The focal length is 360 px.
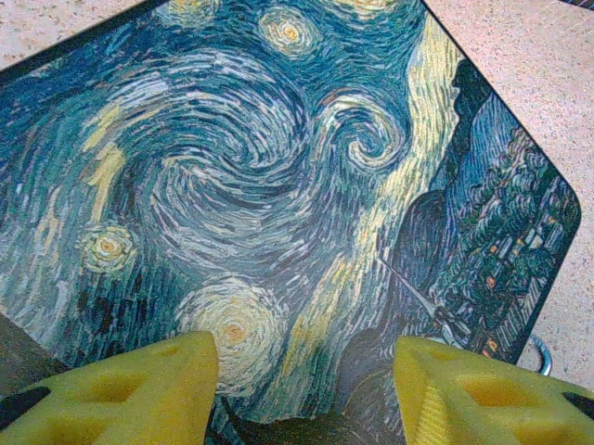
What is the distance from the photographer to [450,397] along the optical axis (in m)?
0.062

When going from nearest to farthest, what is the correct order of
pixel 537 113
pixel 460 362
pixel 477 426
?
pixel 477 426
pixel 460 362
pixel 537 113

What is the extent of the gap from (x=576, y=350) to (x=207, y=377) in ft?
0.990

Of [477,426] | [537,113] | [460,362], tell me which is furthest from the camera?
[537,113]

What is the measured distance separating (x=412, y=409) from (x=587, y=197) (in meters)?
0.334

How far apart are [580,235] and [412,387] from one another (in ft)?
1.009

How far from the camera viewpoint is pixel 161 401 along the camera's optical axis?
0.063 m

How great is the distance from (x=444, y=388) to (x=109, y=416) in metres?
0.057

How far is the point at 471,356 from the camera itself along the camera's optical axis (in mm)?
78

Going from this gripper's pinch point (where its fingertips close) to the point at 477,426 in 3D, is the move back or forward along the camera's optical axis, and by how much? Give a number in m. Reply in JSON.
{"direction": "back", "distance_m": 0.039}

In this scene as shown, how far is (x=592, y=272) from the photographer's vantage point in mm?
298

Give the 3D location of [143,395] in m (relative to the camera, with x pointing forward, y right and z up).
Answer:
(0.063, -0.027, -0.030)

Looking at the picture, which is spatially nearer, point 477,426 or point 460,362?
point 477,426

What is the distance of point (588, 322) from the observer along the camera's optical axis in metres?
0.283

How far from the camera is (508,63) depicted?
12.20 inches

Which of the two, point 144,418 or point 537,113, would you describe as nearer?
point 144,418

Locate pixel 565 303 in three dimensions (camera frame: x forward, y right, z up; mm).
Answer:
(276, 208, -63)

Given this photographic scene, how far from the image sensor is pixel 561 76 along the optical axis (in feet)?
1.110

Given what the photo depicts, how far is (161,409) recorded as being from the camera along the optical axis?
63 millimetres

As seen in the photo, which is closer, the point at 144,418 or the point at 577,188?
the point at 144,418

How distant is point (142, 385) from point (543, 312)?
29.2 centimetres

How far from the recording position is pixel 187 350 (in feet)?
0.262

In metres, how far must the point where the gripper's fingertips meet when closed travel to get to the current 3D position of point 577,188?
0.334

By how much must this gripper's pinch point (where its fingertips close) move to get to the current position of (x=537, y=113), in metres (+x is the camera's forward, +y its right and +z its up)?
(0.219, 0.209, 0.129)

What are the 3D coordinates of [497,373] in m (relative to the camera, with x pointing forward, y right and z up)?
(0.070, 0.039, -0.029)

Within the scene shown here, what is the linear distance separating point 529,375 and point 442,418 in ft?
0.067

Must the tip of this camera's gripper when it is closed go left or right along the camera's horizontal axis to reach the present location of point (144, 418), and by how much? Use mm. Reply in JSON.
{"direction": "left", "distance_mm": 26}
